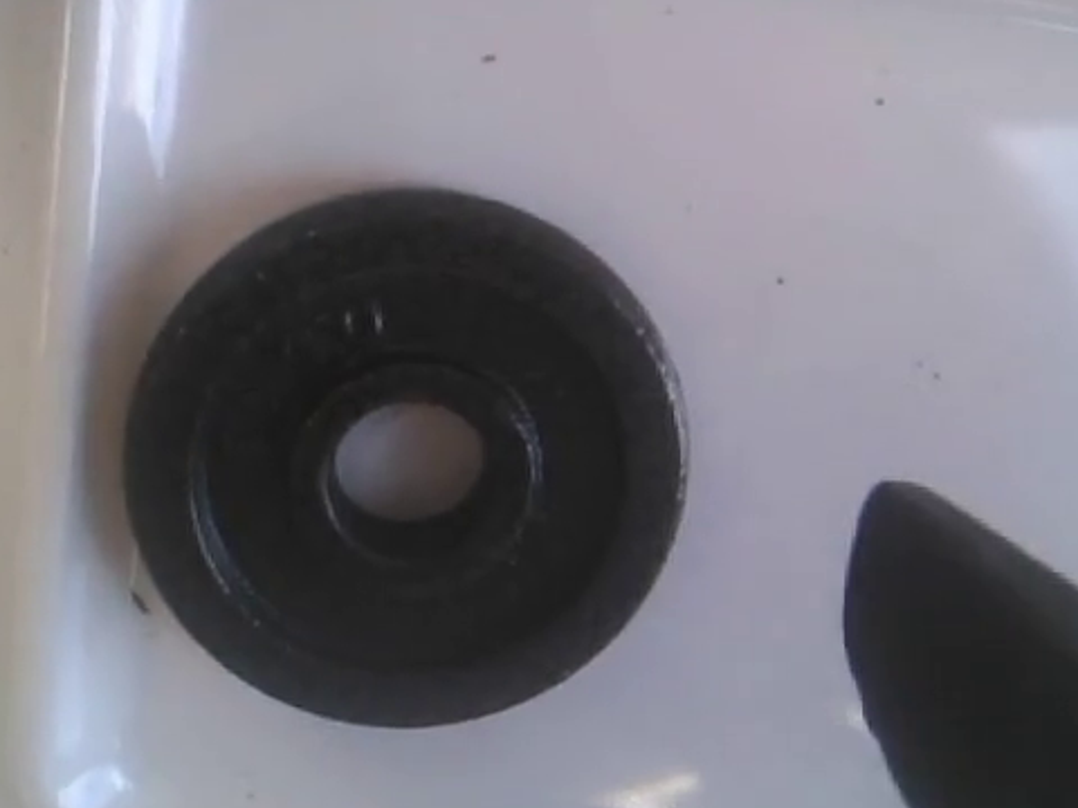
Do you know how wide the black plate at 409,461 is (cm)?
About 9.1 centimetres
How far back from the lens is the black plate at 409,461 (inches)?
About 7.4 inches
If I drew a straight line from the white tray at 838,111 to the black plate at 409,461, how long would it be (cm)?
About 9.1 centimetres
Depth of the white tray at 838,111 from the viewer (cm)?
About 18.2 centimetres
